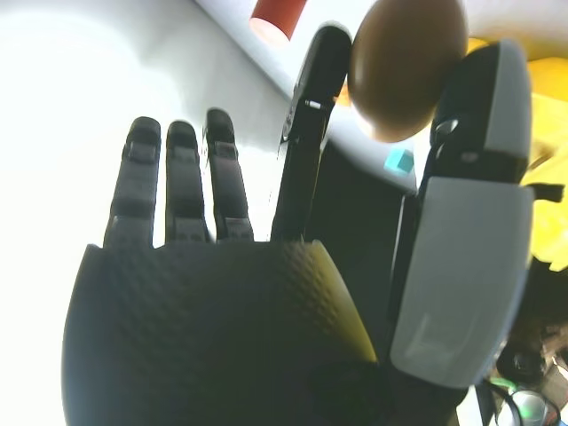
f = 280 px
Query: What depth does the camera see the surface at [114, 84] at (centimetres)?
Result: 28.0 centimeters.
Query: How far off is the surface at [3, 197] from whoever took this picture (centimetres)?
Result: 24.8 centimeters.
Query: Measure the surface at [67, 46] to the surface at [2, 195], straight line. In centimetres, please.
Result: 15.0 centimeters.
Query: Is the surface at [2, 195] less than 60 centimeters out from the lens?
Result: Yep.
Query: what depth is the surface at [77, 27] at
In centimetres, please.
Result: 24.9 centimeters.
